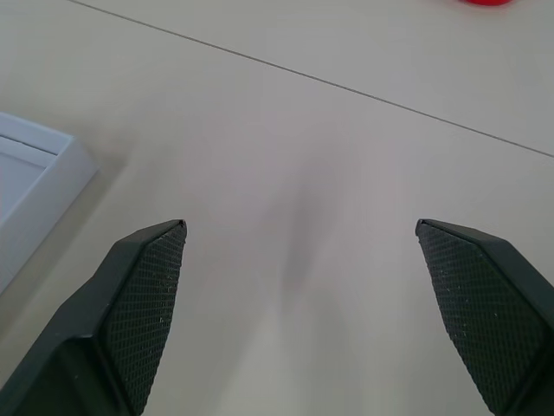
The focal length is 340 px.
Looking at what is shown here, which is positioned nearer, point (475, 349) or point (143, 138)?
point (475, 349)

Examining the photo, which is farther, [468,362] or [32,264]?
[32,264]

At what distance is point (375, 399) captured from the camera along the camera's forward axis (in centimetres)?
13.7

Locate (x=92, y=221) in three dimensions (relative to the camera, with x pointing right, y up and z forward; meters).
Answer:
(-0.096, -0.007, 0.180)

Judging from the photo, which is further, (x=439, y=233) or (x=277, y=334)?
(x=277, y=334)

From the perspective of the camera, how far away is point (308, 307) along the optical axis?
16.0 cm

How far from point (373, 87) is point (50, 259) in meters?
0.220

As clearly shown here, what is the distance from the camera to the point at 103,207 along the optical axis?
18.3cm

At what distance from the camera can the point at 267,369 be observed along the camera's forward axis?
0.146 m

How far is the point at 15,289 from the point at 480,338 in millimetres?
189

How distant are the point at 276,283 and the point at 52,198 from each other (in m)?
0.116

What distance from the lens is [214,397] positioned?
137 mm

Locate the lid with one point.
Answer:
(34,182)

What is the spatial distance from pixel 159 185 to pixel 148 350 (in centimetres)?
12.8

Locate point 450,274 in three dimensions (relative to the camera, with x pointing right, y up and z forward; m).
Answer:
(0.043, -0.016, 0.083)

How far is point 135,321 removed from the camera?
66 millimetres

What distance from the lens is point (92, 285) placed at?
0.063 meters

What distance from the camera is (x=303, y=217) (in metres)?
0.183
